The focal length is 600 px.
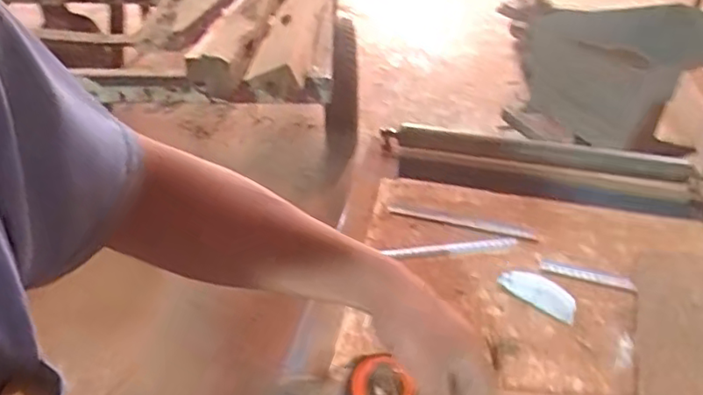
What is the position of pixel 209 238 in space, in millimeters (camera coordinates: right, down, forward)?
(-108, 31, 461)

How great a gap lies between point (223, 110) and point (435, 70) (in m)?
1.812

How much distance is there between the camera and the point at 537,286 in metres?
0.678

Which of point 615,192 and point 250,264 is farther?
point 615,192

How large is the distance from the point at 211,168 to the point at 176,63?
906mm

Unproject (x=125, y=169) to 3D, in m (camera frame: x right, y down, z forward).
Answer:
(-0.144, -0.018, 0.391)

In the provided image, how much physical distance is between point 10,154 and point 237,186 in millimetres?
193

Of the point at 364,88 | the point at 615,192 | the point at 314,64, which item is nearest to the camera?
the point at 615,192

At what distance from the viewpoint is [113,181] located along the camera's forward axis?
379mm

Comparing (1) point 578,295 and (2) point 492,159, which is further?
(2) point 492,159

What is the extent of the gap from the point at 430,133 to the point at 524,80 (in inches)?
75.95

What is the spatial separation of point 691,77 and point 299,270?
844 mm

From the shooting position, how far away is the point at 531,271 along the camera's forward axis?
2.312 feet

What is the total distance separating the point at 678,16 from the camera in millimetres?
1638

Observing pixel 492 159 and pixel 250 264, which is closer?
pixel 250 264

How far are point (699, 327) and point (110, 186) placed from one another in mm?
538

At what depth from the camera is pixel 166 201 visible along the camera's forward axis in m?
0.453

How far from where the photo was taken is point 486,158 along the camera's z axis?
0.917 meters

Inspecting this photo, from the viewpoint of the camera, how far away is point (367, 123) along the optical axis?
2421 millimetres

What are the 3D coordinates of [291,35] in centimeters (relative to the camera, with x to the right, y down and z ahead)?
(-13.0, -35.4, 131.9)

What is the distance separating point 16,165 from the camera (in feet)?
0.933

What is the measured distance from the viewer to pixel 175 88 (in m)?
1.214

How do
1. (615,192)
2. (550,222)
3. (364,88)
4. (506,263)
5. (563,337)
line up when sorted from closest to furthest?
(563,337), (506,263), (550,222), (615,192), (364,88)
